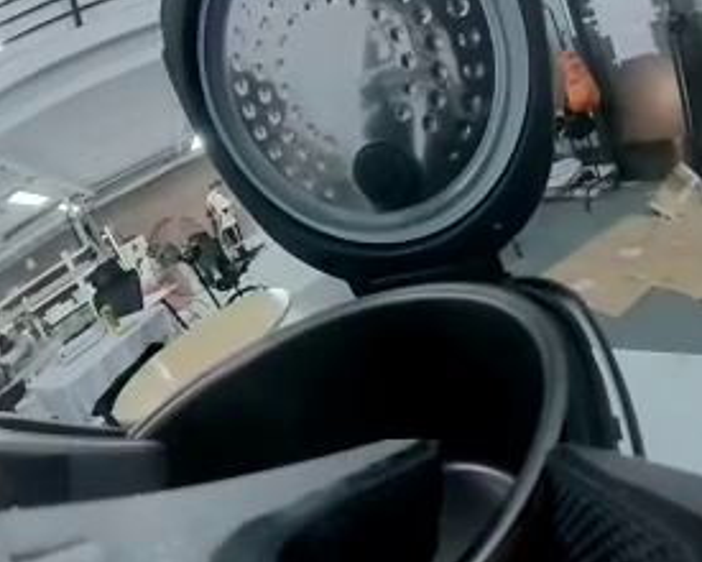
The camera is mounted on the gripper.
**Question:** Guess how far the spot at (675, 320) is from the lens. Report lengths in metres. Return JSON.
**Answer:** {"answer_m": 1.122}

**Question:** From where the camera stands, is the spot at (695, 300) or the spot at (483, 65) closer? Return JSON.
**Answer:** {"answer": "spot at (483, 65)"}

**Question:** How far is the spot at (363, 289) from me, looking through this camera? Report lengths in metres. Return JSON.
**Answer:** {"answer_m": 0.302}

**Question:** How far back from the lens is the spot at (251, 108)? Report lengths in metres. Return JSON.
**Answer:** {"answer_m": 0.275}

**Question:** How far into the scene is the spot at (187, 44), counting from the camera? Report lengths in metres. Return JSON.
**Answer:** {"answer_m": 0.257}

